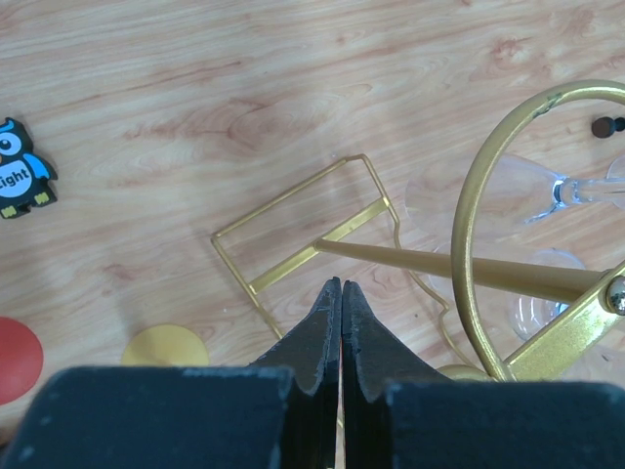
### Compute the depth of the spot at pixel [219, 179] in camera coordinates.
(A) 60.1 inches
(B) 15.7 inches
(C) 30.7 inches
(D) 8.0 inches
(B)

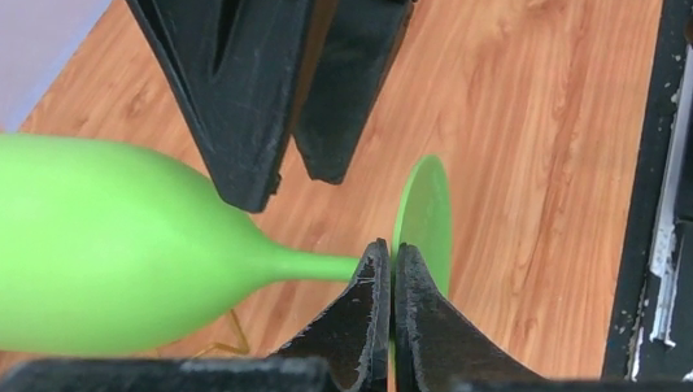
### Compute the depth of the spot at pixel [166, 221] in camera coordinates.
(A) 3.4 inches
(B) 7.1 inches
(B)

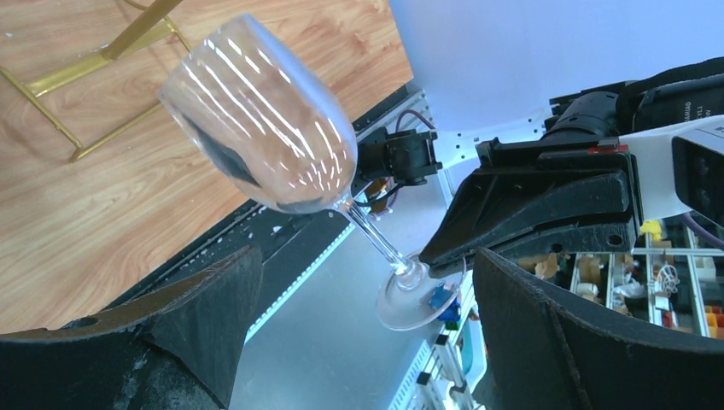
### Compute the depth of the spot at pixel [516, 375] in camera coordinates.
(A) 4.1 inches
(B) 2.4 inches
(A)

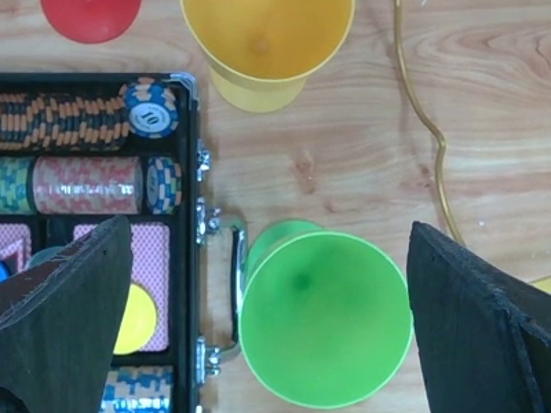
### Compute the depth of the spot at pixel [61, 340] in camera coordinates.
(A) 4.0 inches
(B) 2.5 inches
(A)

